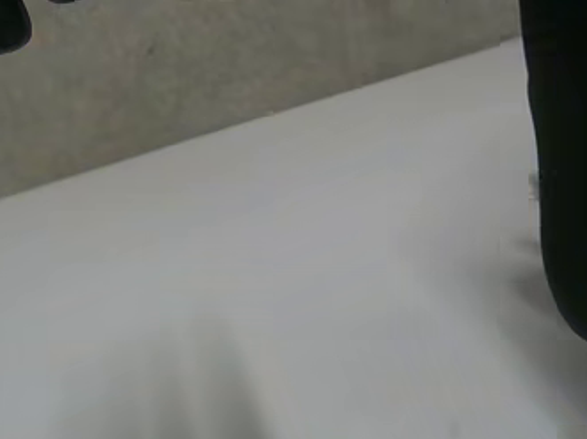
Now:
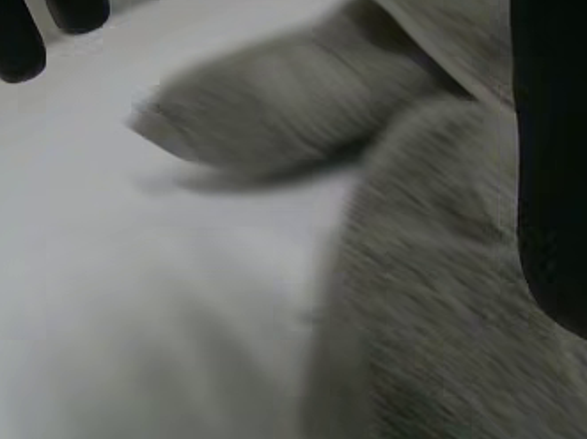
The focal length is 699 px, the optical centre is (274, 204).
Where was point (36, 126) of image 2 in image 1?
[334, 171]
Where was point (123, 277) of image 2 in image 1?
[439, 330]
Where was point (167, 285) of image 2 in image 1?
[484, 348]
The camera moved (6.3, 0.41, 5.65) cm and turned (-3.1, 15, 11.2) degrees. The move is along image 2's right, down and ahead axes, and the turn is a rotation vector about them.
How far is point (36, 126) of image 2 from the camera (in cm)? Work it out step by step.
Match in image 1: (334, 171)
Lens distortion: small
With the camera's turn undone = (334, 171) rotated by (3.1, -15, -11.2) degrees = (139, 139)
Shift in x = 139 − 36 = 103 px
Pixels from centre = 139 − 274 = -135 px
Depth = (focal length × move right − pixels from centre × move ahead) ÷ shift = (699 × 6.3 − (-135) × 5.65) ÷ 103 = (4403.7 − (-762.75)) ÷ 103 = 5166.45 ÷ 103 = 50.2 cm
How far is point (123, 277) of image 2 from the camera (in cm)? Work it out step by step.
Match in image 1: (439, 330)
Lens distortion: small
With the camera's turn undone = (439, 330) rotated by (3.1, -15, -11.2) degrees = (270, 273)
Shift in x = 270 − 123 = 147 px
Pixels from centre = 270 − 274 = -4 px
Depth = (focal length × move right − pixels from centre × move ahead) ÷ shift = (699 × 6.3 − (-4) × 5.65) ÷ 147 = (4403.7 − (-22.6)) ÷ 147 = 4426.3 ÷ 147 = 30.1 cm
